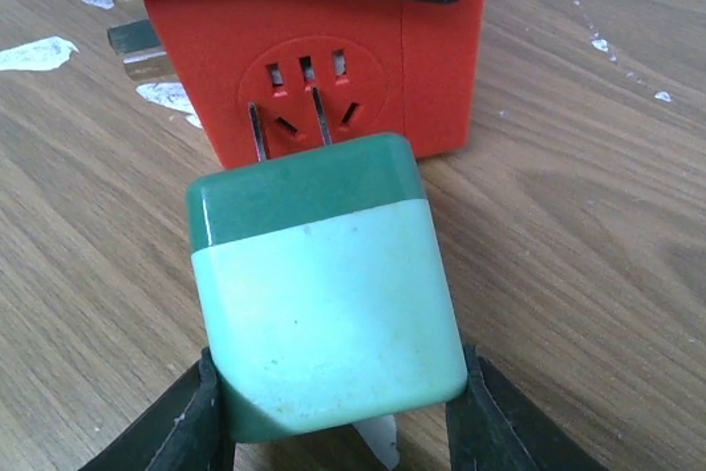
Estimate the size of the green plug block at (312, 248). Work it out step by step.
Physical size ≈ 4.3 cm
Opposite edges: (291, 155), (353, 421)
Size in the image = √((353 − 291)² + (421 − 155)²) = 273 px
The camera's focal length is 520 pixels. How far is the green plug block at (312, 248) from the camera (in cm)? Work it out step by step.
Depth = focal length × physical size / size in the image = 520 × 4.3 / 273 = 8.2 cm
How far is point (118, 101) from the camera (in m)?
0.16
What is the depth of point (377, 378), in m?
0.08
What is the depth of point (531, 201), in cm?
12.7
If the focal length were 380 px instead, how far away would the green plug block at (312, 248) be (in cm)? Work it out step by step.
Depth = focal length × physical size / size in the image = 380 × 4.3 / 273 = 6.0 cm
